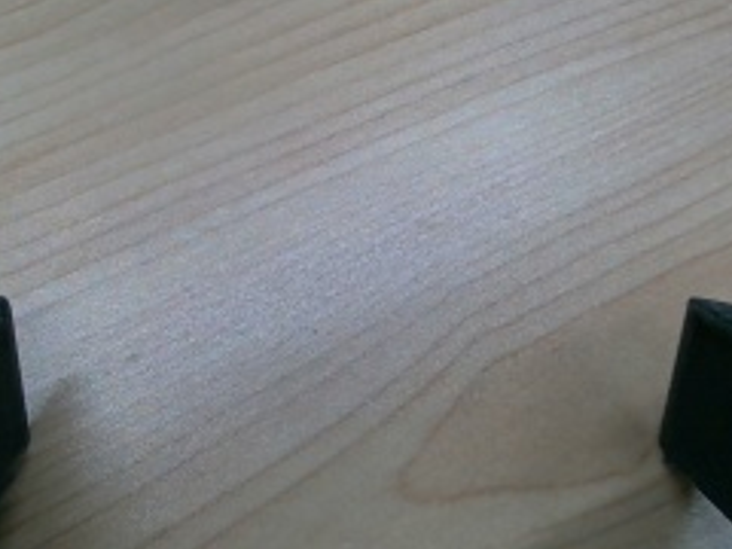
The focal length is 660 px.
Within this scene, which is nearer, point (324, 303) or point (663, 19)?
point (324, 303)

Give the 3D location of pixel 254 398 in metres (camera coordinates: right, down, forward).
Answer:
(-0.017, 0.019, 0.099)

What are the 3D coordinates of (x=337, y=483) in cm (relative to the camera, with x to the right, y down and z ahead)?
(-0.4, 3.0, 9.5)

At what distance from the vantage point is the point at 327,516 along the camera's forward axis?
93mm

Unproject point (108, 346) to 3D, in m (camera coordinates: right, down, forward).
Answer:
(-0.040, 0.011, 0.100)

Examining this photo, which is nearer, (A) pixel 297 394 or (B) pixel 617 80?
(A) pixel 297 394

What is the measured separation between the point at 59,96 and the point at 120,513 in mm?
78

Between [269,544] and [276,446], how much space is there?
0.014m

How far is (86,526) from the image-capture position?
0.088 metres

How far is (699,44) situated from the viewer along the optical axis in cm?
14.3

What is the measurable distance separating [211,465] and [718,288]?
8.7 cm

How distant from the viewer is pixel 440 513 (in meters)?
0.095

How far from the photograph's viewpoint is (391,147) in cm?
12.3

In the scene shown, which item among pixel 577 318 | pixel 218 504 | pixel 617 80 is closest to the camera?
pixel 218 504

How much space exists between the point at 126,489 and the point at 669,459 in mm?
79

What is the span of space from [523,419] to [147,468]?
0.056 m

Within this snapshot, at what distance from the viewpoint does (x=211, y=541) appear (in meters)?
0.089

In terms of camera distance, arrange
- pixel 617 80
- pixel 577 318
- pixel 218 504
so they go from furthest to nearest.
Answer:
pixel 617 80, pixel 577 318, pixel 218 504

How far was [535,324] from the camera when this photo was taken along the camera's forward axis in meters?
0.110

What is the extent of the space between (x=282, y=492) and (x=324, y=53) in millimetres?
84

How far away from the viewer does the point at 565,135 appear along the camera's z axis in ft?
0.422

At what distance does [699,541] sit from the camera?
9.8 centimetres

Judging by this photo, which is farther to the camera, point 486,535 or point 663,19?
point 663,19
